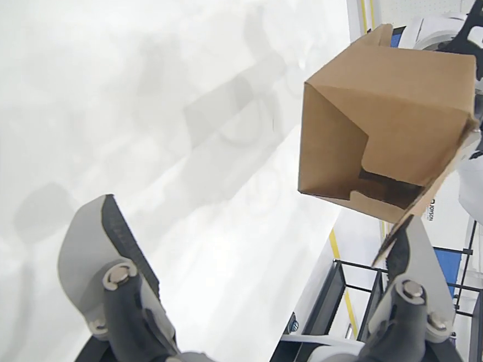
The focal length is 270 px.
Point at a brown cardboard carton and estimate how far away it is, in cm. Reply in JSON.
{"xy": [389, 118], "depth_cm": 12.6}
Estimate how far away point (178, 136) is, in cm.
21.2
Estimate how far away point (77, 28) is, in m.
0.143
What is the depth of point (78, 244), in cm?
7.8
